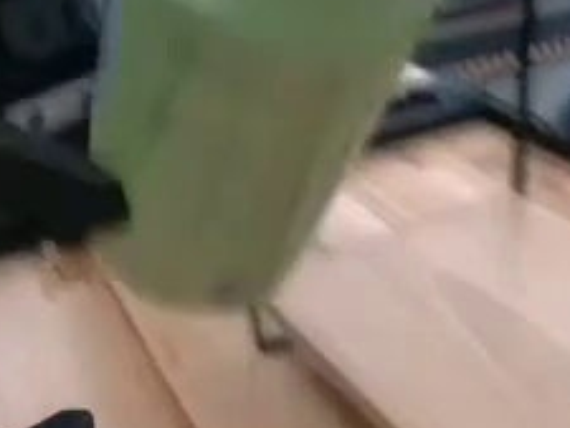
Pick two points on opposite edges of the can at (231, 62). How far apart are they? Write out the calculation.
Real span ≈ 6.0 cm
Edge pixels: (102, 49), (397, 80)
Apparent span = √((397 − 102)² + (80 − 49)²) = 297 px
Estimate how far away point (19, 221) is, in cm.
21.3
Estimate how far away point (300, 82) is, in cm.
14.9
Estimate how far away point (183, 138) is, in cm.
16.6
